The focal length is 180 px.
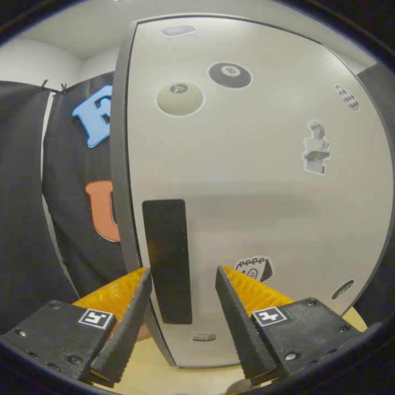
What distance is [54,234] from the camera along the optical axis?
0.693 m

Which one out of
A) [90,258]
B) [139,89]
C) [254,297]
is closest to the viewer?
[254,297]

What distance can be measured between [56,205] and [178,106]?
2.870 ft

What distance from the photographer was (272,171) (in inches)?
6.14

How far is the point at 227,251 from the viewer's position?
6.59 inches

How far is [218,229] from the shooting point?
16.5 centimetres

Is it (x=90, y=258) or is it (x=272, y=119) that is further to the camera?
(x=90, y=258)

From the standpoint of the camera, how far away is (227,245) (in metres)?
0.167

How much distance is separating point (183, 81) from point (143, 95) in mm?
45

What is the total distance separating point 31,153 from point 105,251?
2.302 feet

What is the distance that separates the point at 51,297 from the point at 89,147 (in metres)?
0.930

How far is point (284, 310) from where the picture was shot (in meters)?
0.065

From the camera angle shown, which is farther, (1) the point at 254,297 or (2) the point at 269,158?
(2) the point at 269,158

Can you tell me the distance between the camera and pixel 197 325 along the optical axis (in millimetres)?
185

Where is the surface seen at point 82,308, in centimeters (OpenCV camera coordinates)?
(-5.3, 6.2, 5.7)

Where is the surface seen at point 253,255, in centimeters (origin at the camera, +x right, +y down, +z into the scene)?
(5.7, 6.5, 16.7)

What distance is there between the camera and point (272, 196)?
6.26 inches

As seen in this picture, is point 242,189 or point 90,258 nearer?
point 242,189

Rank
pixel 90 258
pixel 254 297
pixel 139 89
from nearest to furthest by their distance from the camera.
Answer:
1. pixel 254 297
2. pixel 139 89
3. pixel 90 258

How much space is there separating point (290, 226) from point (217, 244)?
7.7cm

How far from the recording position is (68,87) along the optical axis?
704mm

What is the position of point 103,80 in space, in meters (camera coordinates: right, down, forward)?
(-0.491, -0.762, 0.687)

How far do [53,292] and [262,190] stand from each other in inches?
42.19
